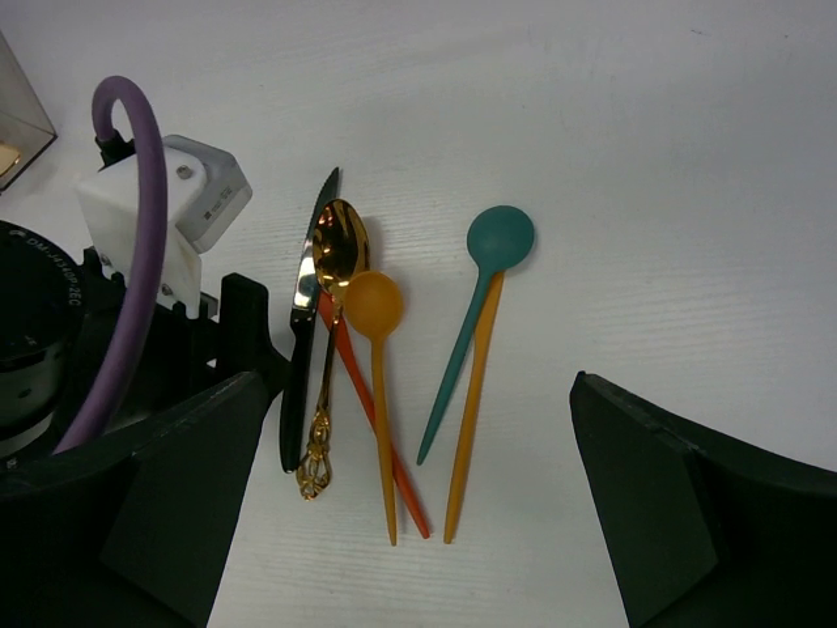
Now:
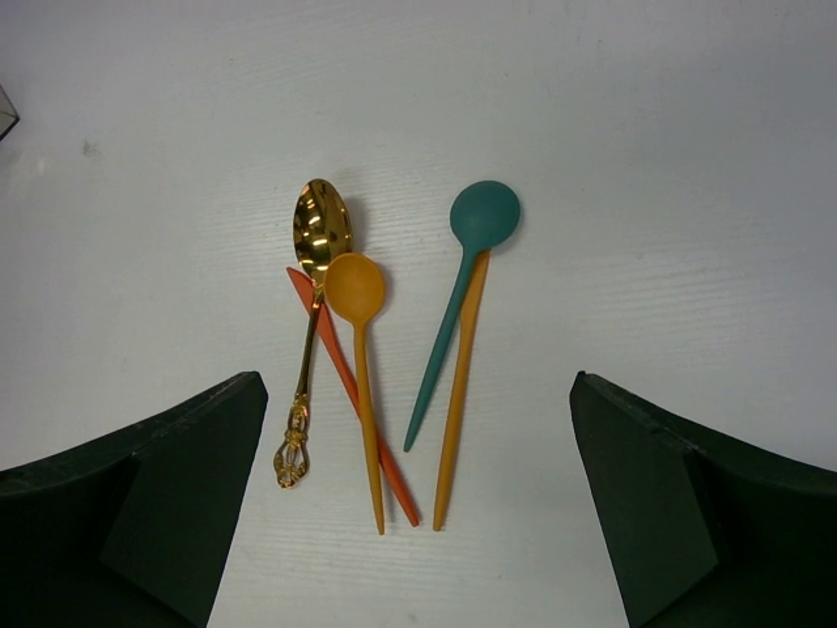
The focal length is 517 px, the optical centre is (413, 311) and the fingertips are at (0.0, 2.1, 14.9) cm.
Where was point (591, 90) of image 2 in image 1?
[604, 122]
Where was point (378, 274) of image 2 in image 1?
[396, 291]
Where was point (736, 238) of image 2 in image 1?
[742, 265]
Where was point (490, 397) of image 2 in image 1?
[503, 413]
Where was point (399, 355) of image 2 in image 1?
[415, 370]
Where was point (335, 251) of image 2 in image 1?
[355, 269]
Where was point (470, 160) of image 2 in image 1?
[487, 185]
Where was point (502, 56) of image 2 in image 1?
[519, 89]
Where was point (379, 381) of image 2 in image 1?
[395, 395]
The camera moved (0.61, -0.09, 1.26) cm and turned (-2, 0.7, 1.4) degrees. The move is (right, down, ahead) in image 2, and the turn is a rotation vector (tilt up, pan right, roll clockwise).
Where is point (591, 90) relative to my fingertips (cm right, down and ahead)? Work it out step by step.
In image 1: (604, 122)
Lens distortion: small
Corrected for the turn = (604, 122) rotated by (2, -0.7, -1.4) degrees = (594, 98)
Disparity in y = 98 - 90 = 8 px, too small to triangulate
Depth by eye ≈ 30.1 cm
Right of the camera ≈ 10.5 cm
Down from the camera ≈ -13.0 cm
Offset = (right, down, depth) - fingertips = (10.5, -13.0, 30.1) - (0.0, 2.1, 14.9) = (10.5, -15.1, 15.2) cm
Between the fingers? no
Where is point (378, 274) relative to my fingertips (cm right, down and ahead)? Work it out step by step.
In image 1: (396, 291)
Lens distortion: small
Corrected for the turn = (396, 291) rotated by (2, -0.7, -1.4) degrees = (389, 273)
Disparity in x = 389 - 378 = 11 px
Pixels from centre = 389 - 413 = -24 px
Depth = (focal length · move right - pixels from centre · move ahead) / disparity = (517 · 0.61 - (-24) · 1.26) / 11 = (315.37 - (-30.24)) / 11 = 345.61 / 11 = 31.4 cm
Right of the camera = (x - centre x) · depth / focal length = (378 - 413) · 31.4 / 517 = -2.1 cm
Down from the camera = (y - centre y) · depth / focal length = (274 - 311) · 31.4 / 517 = -2.2 cm
Offset = (right, down, depth) - fingertips = (-2.1, -2.2, 31.4) - (0.0, 2.1, 14.9) = (-2.1, -4.3, 16.5) cm
Between the fingers? no
